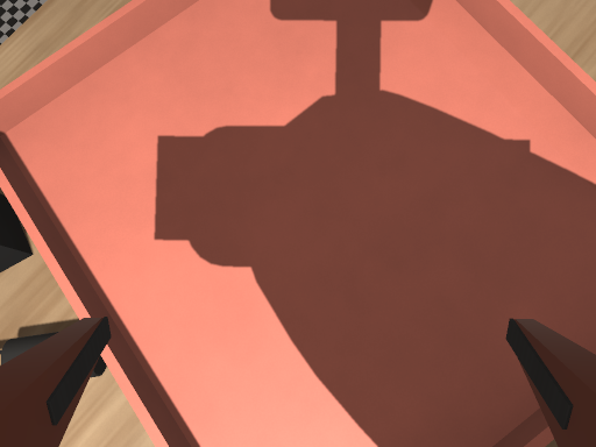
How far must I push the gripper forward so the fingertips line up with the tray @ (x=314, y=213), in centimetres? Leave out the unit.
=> 14.7
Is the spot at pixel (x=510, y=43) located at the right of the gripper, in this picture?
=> yes
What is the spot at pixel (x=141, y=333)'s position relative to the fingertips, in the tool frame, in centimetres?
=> left: 8.5; down: 8.4; forward: 11.5
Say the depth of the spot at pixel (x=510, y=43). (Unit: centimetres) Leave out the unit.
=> 26.7
